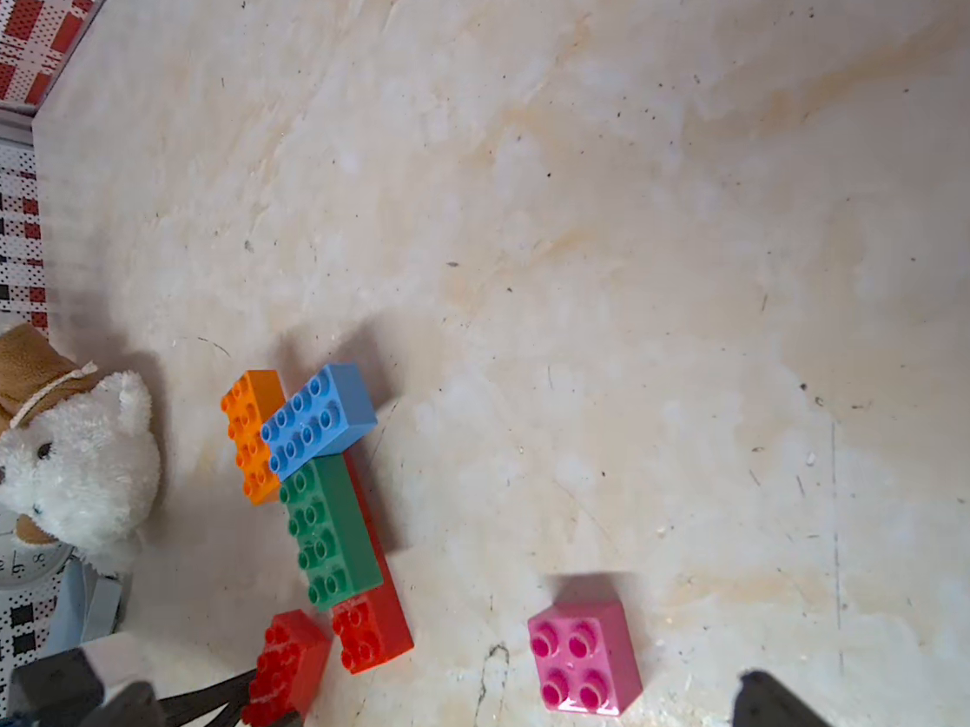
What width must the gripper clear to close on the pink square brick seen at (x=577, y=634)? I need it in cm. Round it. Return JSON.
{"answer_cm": 4}
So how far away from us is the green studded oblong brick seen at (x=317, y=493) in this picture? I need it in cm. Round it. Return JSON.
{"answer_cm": 29}
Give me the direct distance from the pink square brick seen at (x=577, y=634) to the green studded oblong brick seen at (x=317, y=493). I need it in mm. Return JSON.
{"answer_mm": 137}
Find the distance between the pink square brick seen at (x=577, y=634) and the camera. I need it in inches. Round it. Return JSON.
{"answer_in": 8}
